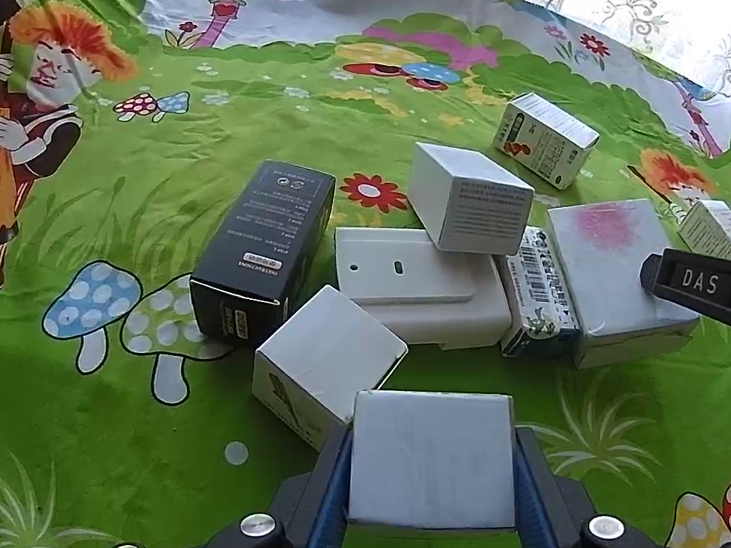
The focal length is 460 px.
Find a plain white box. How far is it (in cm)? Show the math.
Position in the image: (430, 463)
Edges: (352, 458), (512, 464)
Size in the image = √((512 - 352)² + (464 - 458)²) = 160 px
True size ≈ 3.7 cm
Distance = focal length · true size / size in the image = 460 · 3.7 / 160 = 10.6 cm
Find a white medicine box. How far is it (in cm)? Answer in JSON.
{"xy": [542, 136], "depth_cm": 30.8}
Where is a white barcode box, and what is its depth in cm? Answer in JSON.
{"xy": [542, 328], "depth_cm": 21.4}
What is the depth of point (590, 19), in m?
0.514
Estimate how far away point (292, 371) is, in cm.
14.8
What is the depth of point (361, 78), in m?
0.354
